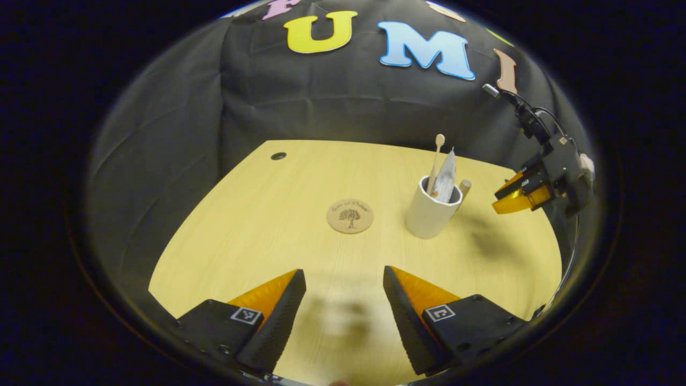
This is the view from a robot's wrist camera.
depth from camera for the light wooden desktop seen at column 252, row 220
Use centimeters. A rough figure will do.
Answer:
Somewhere near 44 cm.
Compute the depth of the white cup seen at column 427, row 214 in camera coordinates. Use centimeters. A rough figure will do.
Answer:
Looks like 33 cm.
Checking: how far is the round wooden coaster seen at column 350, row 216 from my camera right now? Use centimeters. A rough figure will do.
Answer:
45 cm or so.
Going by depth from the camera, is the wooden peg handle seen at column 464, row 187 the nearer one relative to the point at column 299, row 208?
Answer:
yes
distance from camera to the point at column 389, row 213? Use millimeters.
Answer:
The point at column 389, row 213 sits about 455 mm away.
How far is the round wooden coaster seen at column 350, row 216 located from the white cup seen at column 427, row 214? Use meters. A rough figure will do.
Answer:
Roughly 0.20 m.
